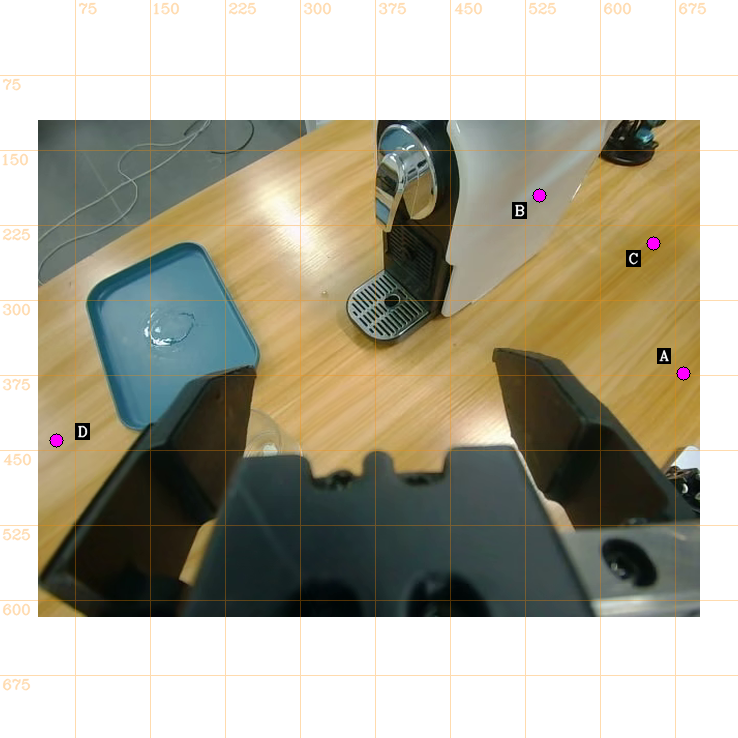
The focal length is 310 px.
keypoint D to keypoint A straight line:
73.1 cm
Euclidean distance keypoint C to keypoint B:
26.5 cm
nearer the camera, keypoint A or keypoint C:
Keypoint A
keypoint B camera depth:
28.1 cm
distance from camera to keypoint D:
34.6 cm
